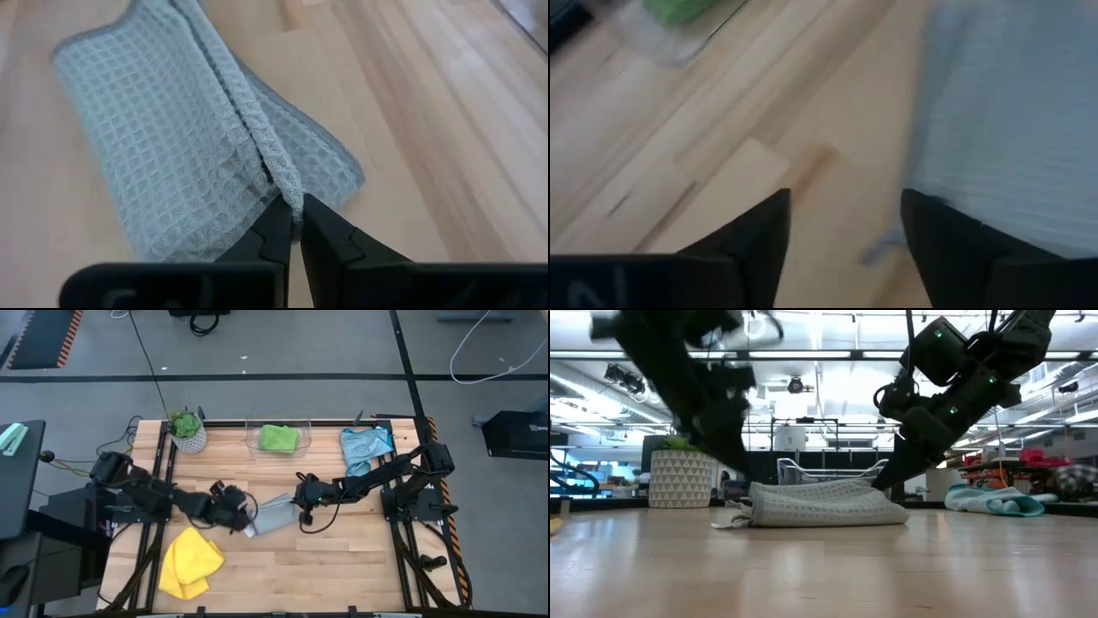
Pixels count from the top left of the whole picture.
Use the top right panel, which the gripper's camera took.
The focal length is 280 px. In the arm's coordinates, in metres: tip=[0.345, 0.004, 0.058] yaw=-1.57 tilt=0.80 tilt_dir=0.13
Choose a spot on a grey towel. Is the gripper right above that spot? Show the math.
Grey towel: pixel (1013, 119)
Where the gripper would land: (858, 234)
Offset right in the picture ≈ 0.105 m
Offset up in the picture ≈ 0.069 m
Picture right, in the arm's axes = (cos(yaw), sin(yaw)) = (cos(-1.57), sin(-1.57)) = (0.001, -1.000)
Picture up, in the arm's axes = (-sin(yaw), cos(yaw)) = (1.000, 0.001)
Move = offset right * picture right + offset up * picture up = 0.105 * (0.001, -1.000) + 0.069 * (1.000, 0.001) = (0.069, -0.105) m
Goal = tip + move = (0.345, 0.004) + (0.069, -0.105) = (0.414, -0.101) m
Distance to move = sqrt(0.069^2 + (-0.105)^2) = 0.126 m
Lined up (within 0.02 m)? 0.126 >= 0.02, so no
